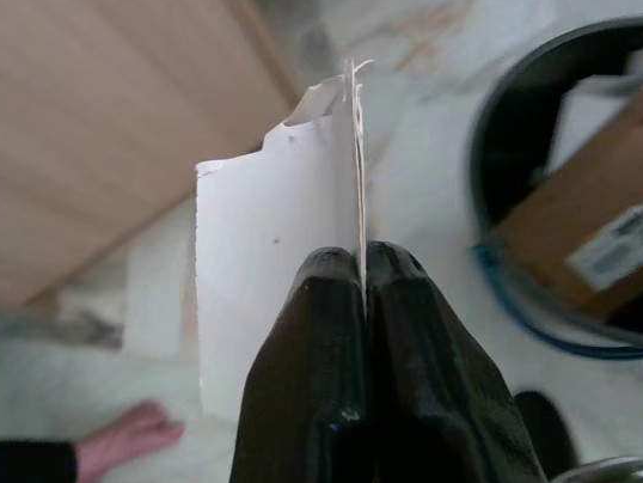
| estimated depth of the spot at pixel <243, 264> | 0.151 m |
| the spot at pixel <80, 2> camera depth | 0.397 m |
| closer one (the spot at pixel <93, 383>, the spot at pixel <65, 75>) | the spot at pixel <65, 75> |
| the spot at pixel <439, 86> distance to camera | 0.792 m |
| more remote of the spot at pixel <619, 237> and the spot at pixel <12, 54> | the spot at pixel <619, 237> |
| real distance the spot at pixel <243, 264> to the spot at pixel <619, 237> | 0.494 m |
